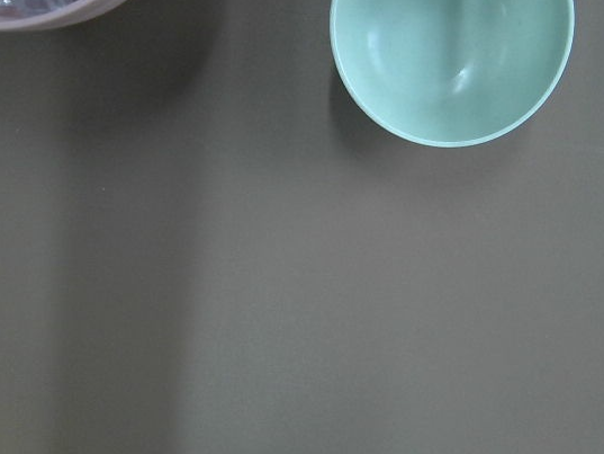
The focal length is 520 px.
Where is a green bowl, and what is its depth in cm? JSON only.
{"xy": [451, 23], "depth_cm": 33.6}
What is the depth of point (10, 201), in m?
0.350
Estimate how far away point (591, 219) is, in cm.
36.2
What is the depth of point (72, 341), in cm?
36.2
